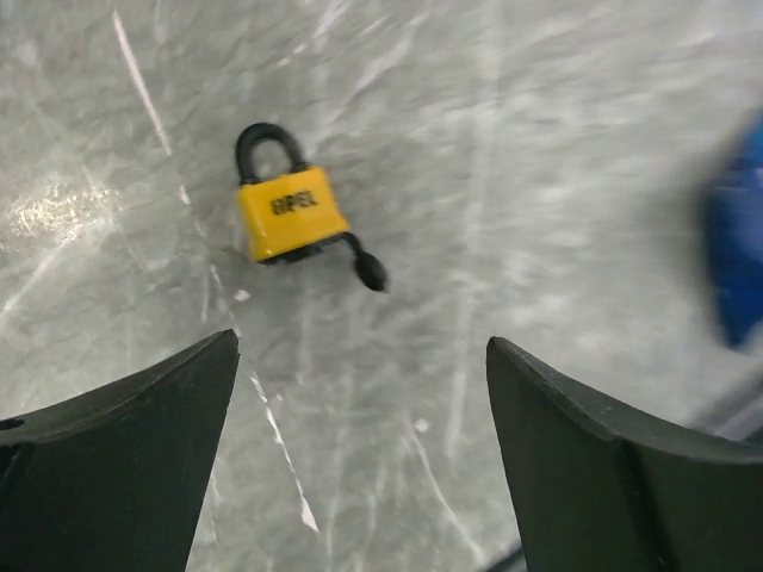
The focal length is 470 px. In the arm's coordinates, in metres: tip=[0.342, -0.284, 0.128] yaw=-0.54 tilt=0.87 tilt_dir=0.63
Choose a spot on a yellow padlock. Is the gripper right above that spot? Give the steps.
Yellow padlock: at (286, 211)
Where the gripper would land: (281, 301)
Offset right in the picture ≈ -0.003 m
Offset up in the picture ≈ 0.046 m
Picture right, in the arm's axes = (cos(yaw), sin(yaw)) = (cos(-0.54), sin(-0.54)) = (0.858, -0.514)
Picture up, in the arm's axes = (-sin(yaw), cos(yaw)) = (0.514, 0.858)
Move = offset right · picture right + offset up · picture up = -0.003 · (0.858, -0.514) + 0.046 · (0.514, 0.858) = (0.021, 0.041) m
Target = tip + move = (0.342, -0.284) + (0.021, 0.041) = (0.363, -0.243) m
Length of the move = √(0.021² + 0.041²) = 0.046 m
Lined up (within 0.02 m)? 0.046 ≥ 0.02, so no
